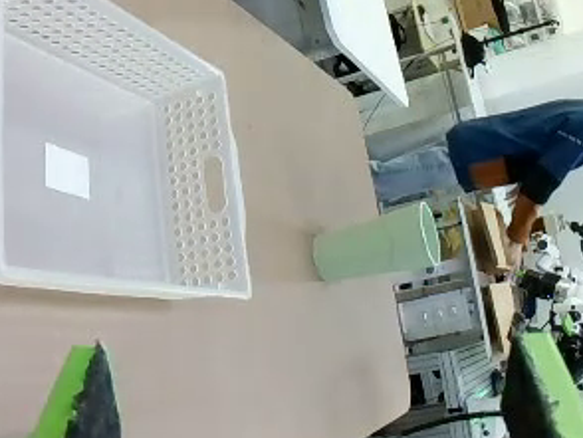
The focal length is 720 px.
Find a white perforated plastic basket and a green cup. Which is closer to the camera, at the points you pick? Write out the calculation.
White perforated plastic basket: at (88, 171), depth ≈ 55.8 cm
Green cup: at (397, 240), depth ≈ 92.4 cm
Depths: 55.8 < 92.4
Closer: white perforated plastic basket
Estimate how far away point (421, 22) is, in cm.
472.2
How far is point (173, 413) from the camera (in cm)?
56.8
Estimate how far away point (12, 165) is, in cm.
47.9
